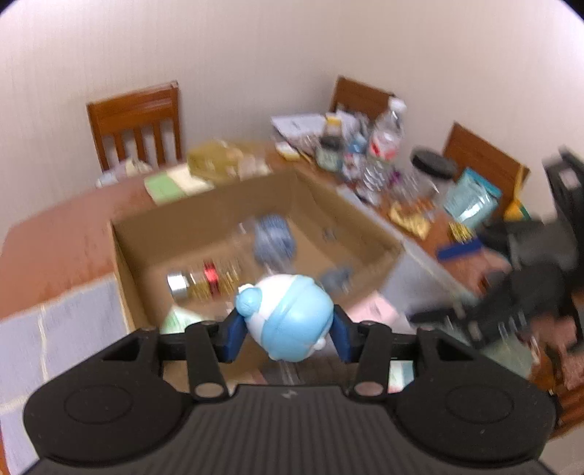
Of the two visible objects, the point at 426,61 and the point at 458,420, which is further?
the point at 426,61

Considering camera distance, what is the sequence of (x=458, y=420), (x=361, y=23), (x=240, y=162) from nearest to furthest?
(x=458, y=420) < (x=240, y=162) < (x=361, y=23)

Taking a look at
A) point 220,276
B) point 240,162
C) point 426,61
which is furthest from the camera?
point 426,61

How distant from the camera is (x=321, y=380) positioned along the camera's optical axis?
245 mm

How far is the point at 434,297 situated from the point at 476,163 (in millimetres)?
849

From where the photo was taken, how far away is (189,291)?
32.1 cm

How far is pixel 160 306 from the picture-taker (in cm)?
32.7

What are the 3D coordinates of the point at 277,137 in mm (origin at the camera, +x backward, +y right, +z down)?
(-1242, -57, -522)

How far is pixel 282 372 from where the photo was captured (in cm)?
23.9

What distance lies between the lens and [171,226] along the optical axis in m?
0.351

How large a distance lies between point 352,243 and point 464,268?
0.264 m

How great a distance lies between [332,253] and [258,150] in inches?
10.02

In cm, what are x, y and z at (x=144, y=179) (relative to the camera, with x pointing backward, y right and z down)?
(-56.0, -33.9, -15.5)

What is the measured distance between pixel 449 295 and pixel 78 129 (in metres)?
1.298

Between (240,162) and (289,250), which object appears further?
(240,162)

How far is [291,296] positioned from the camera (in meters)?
0.128

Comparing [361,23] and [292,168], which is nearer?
[292,168]

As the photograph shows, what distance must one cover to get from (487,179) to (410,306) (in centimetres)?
86.6

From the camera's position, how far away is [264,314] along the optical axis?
125 millimetres

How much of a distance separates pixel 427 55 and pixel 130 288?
133.5 cm

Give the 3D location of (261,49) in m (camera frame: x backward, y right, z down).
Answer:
(-1.030, -0.128, -0.919)

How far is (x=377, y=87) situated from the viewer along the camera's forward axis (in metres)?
1.168

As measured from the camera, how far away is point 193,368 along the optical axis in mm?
70
